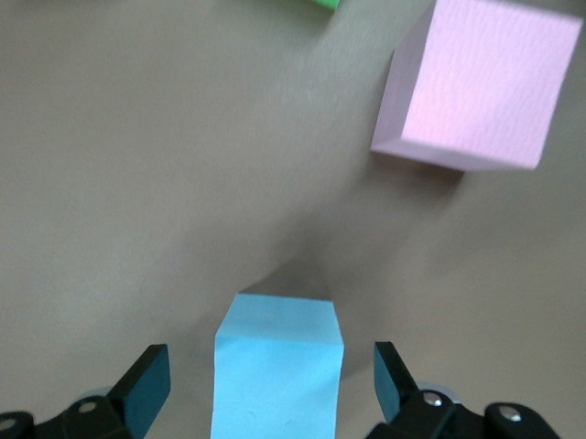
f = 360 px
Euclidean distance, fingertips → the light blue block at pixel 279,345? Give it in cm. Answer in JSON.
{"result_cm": 0.5}
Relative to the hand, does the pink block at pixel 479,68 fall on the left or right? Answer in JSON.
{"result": "right"}
